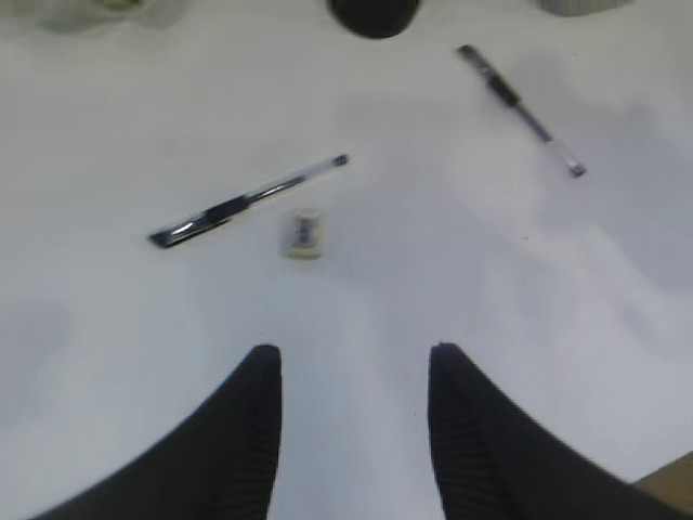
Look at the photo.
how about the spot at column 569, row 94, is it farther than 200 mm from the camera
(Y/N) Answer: Y
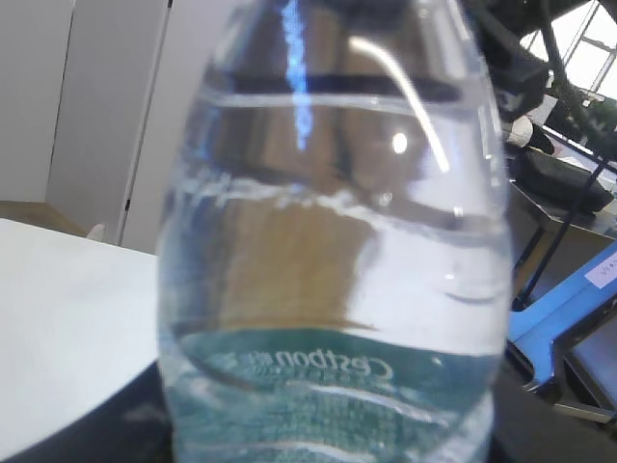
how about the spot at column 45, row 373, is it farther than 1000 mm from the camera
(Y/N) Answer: N
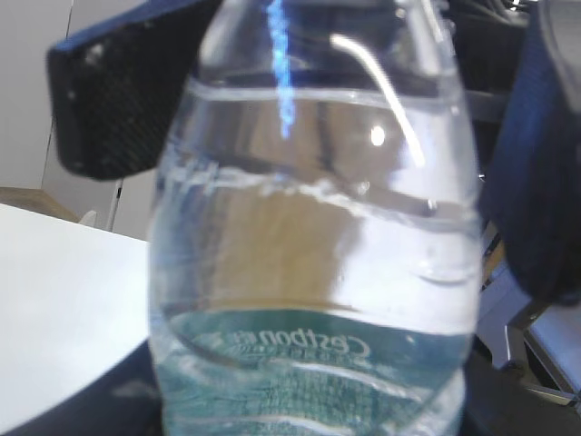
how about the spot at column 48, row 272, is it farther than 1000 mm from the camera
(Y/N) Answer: N
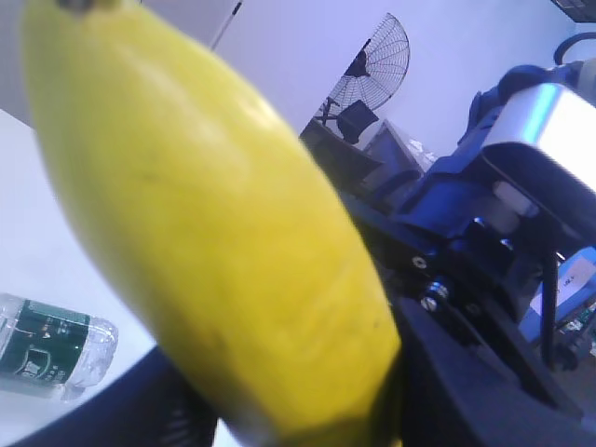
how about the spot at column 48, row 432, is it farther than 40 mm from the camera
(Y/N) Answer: Y
